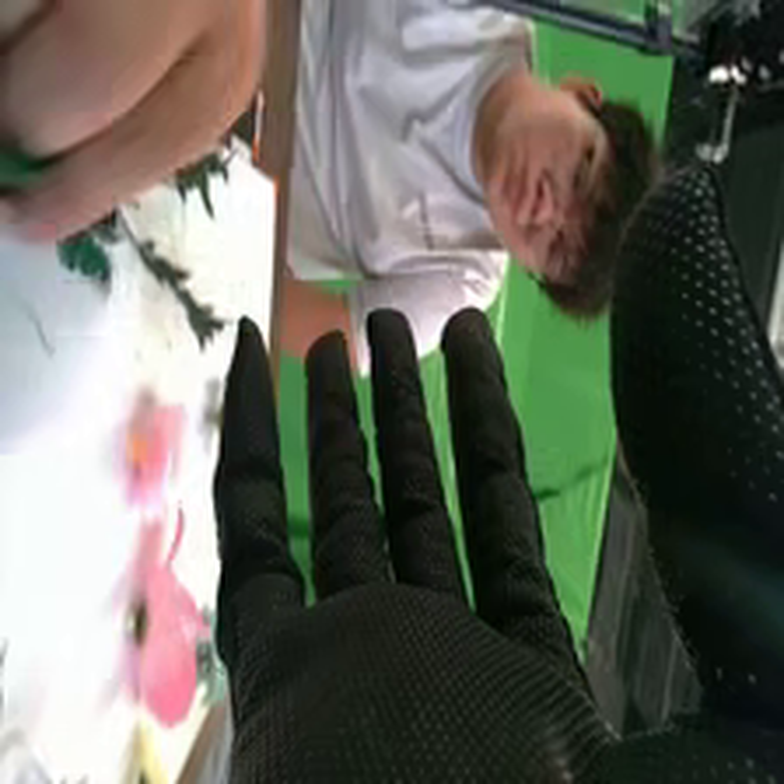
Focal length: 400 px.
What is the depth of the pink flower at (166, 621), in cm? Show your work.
Real span: about 4.5 cm
Opposite edges: (134, 619), (204, 625)
Span in the image = sqrt((204 - 134)^2 + (625 - 619)^2) = 70 px
Depth = focal length * real span / span in the image = 400 * 4.5 / 70 = 25.7 cm
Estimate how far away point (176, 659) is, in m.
0.240
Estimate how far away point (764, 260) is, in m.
2.205
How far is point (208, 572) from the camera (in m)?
0.344
